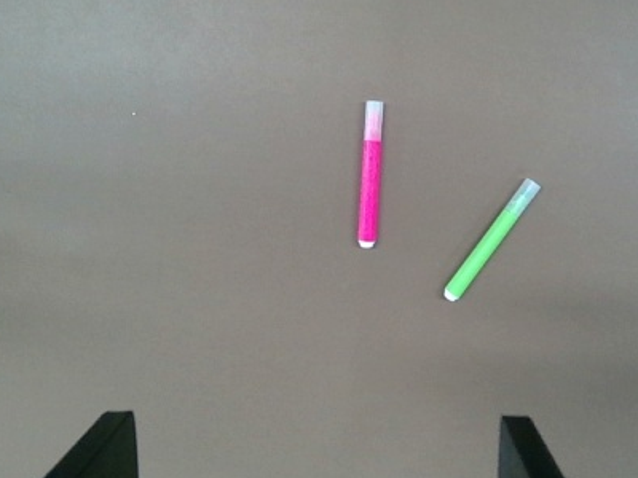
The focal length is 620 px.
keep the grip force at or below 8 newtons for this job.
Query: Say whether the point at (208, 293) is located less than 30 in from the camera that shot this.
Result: Yep.
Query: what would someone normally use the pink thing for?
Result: drawing or coloring
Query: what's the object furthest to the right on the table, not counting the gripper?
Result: it's a green marker with a pale, see-through-looking cap.
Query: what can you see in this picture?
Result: a pink marker and a green marker on a plain grayish-brown surface, with two dark gripper tips at the bottom edge.
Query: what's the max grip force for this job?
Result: 8 newtons
